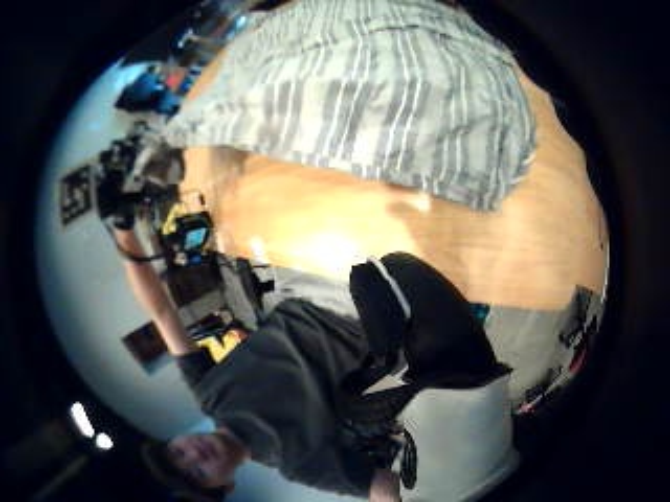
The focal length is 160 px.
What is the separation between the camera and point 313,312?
44.7 centimetres
